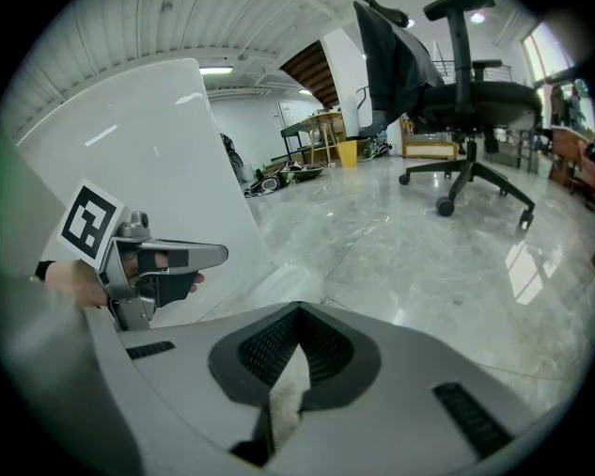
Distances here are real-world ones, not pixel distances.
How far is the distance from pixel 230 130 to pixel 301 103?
309.3 cm

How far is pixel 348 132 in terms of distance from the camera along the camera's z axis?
2.270 metres

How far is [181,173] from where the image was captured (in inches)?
8.22

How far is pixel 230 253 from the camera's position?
1.054ft

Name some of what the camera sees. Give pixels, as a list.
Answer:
- bathtub (155, 157)

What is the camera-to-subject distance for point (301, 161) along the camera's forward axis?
10.339 ft

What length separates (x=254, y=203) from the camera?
1088 millimetres

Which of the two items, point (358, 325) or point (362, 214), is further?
point (362, 214)

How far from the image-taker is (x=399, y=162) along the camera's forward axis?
121.4cm

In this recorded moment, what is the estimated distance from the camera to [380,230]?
0.399 m

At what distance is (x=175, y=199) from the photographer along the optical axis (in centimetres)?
21.3

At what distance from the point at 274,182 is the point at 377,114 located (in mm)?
2411

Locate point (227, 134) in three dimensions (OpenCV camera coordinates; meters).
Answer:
(-1.887, -2.793, 3.070)

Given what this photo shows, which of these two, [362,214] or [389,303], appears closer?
[389,303]

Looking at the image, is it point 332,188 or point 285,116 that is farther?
point 285,116

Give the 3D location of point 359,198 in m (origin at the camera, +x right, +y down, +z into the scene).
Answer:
(0.301, -0.193, 0.640)

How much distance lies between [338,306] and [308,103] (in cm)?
681.1

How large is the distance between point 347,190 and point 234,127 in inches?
163.55
